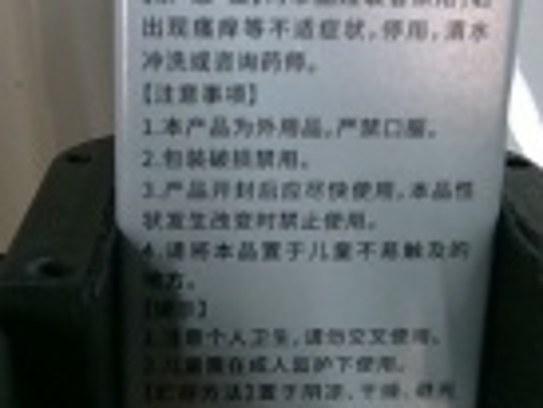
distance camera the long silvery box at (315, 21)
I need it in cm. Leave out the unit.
7.7
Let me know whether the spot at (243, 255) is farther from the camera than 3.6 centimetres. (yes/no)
yes
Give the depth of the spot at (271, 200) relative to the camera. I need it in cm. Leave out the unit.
8.1
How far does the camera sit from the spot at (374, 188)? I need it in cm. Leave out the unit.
8.2
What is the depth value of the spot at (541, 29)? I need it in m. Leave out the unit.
0.177
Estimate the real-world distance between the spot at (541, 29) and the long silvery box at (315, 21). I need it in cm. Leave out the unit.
11.3
